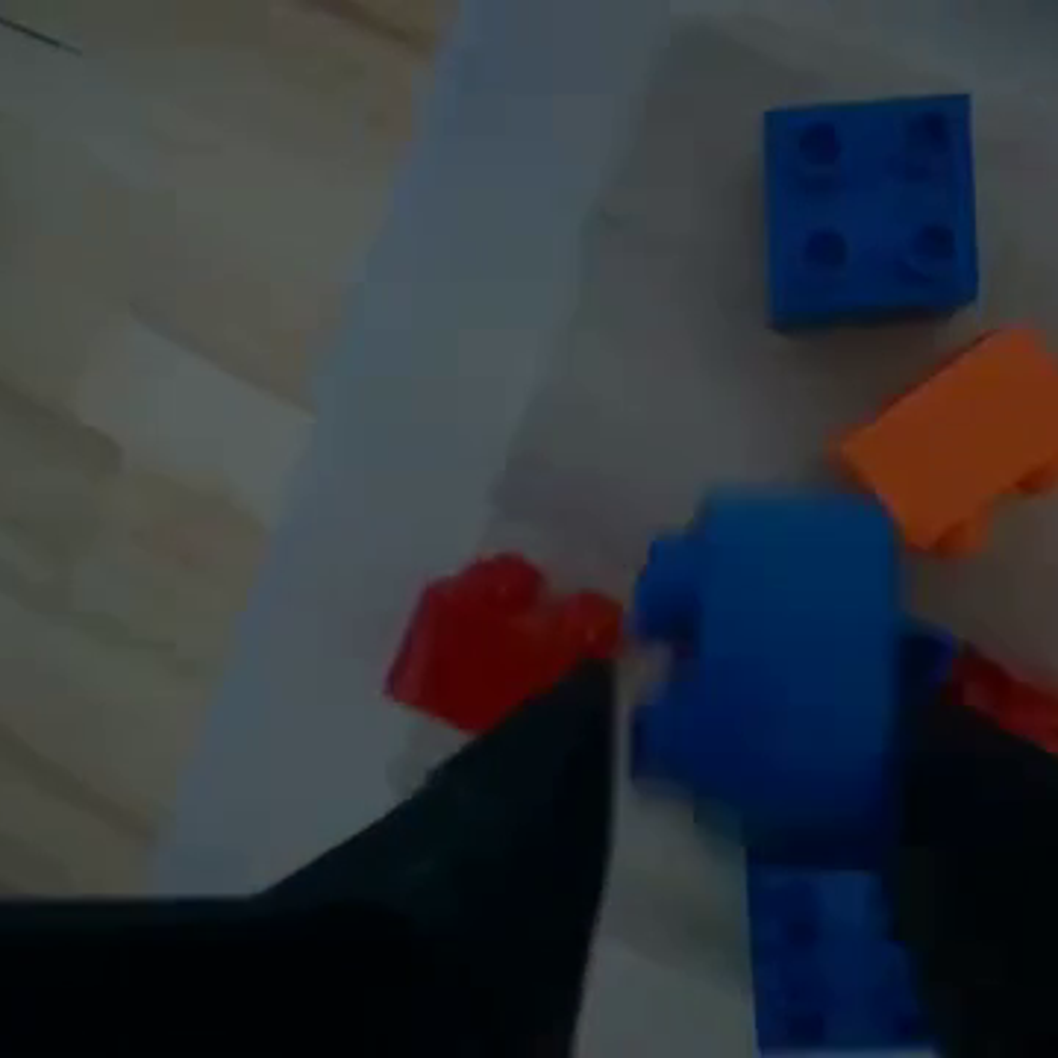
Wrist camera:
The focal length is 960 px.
1. Which side of the blue block seen at (871,248) would you tap to send it toward the middle of the picture, left or right?
right
2. Which side edge of the image, left or right, would the blue block seen at (871,248) reach first if pushed sideways along the shortest route out?
right
